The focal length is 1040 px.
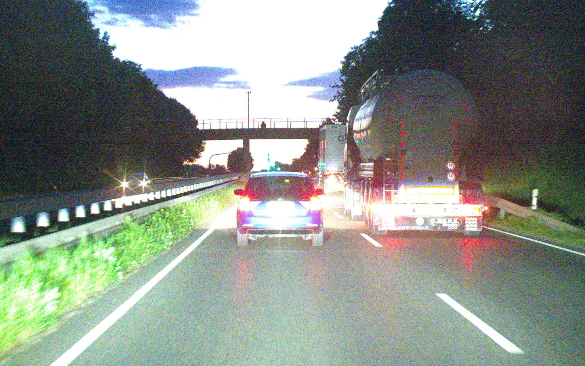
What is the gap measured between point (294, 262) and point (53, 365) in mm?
8859

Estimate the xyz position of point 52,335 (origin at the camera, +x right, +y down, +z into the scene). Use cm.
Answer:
(-212, 137, 928)

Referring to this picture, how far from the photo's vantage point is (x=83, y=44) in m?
57.9

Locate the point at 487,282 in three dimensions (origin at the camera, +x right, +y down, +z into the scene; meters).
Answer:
(2.67, 1.38, 14.11)

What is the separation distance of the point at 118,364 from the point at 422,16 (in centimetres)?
5597

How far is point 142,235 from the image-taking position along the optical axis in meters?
16.6

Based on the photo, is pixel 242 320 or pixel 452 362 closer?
pixel 452 362

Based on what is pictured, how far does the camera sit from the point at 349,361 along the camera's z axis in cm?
819

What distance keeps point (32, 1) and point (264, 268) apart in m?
42.2

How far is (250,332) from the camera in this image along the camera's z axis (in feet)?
31.8

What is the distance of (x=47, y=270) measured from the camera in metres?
10.6

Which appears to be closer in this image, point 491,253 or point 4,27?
point 491,253

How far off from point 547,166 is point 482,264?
27.7 metres

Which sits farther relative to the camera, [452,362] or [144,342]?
[144,342]

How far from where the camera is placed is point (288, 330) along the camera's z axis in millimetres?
9841

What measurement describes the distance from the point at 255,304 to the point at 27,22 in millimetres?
46145

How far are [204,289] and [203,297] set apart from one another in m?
0.55

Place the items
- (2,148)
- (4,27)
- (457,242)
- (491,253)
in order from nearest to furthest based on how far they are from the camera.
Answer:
(491,253) → (457,242) → (4,27) → (2,148)

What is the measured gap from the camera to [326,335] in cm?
956

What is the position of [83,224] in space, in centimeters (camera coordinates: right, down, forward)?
(-324, 71, 1636)

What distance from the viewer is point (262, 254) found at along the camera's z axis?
60.7 feet

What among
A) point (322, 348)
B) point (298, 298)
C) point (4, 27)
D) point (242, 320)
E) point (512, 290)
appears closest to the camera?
point (322, 348)

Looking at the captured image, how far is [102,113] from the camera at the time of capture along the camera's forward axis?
76.4 meters
